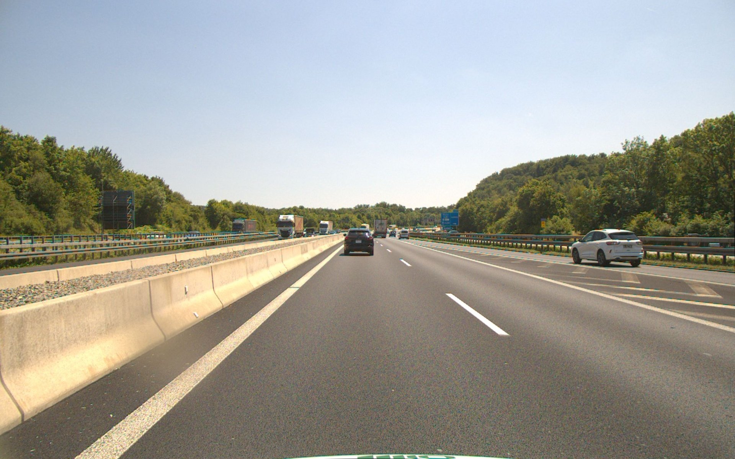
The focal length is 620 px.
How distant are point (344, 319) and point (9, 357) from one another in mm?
6090

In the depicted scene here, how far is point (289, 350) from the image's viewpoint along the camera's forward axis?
7714 millimetres

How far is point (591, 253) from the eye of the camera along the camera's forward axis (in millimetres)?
29814

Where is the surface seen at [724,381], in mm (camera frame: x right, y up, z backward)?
(3601, -1522, -6340)

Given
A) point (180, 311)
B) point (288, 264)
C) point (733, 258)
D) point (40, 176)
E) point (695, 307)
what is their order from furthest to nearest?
1. point (40, 176)
2. point (733, 258)
3. point (288, 264)
4. point (695, 307)
5. point (180, 311)

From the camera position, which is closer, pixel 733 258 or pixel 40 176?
pixel 733 258

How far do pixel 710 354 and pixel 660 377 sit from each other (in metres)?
1.71

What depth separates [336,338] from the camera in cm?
861

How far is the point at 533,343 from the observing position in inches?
325

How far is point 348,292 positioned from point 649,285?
8943 millimetres

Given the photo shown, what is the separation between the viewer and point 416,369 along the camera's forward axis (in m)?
6.73

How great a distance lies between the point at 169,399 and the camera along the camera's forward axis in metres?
5.45

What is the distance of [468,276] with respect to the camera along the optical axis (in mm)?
20287

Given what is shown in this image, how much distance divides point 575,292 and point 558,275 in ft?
17.1

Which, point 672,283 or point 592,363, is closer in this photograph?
point 592,363

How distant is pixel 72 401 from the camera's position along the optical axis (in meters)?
5.45

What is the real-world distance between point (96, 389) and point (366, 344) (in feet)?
11.4

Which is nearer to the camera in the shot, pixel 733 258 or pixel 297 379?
pixel 297 379

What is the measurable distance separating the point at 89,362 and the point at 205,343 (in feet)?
7.49

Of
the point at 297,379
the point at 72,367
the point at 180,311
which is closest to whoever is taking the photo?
the point at 72,367

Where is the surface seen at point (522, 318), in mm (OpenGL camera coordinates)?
(2567, -1510, -10620)

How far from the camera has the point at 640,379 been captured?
6.43m

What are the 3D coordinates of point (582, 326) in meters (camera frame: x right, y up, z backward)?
(3.42, -1.57, -10.13)
